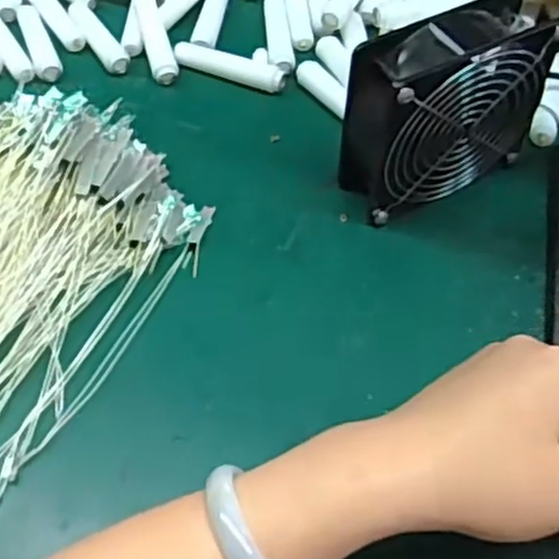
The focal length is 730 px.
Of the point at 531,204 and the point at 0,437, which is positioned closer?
the point at 0,437

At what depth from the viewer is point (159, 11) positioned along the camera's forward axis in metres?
0.56

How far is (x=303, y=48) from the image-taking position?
0.55m

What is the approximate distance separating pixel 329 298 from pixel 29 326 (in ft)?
0.56

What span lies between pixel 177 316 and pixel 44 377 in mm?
79

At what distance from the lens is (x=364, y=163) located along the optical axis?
0.42 meters

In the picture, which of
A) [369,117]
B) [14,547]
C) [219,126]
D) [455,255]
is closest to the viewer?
[14,547]

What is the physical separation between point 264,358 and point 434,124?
0.530ft

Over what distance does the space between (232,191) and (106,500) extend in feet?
0.67

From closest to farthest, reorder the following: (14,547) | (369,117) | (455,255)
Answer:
(14,547), (369,117), (455,255)

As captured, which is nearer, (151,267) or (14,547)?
(14,547)

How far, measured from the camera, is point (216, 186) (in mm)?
477

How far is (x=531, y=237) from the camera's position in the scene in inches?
18.20

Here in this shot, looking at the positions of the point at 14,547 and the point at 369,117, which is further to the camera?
the point at 369,117

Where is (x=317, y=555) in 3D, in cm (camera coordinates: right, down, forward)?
(1.4, 10.1, 29.2)

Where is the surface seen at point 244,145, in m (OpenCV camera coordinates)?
(-0.025, -0.096, 0.503)

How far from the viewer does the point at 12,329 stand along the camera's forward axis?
15.61 inches

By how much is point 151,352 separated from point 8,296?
0.279 ft

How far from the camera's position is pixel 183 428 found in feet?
1.27

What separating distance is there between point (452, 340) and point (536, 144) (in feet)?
0.56

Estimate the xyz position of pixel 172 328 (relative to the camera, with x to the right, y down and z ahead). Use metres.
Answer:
(-0.061, 0.026, 0.417)

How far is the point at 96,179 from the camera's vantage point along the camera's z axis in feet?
1.38

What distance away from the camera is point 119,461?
377 mm
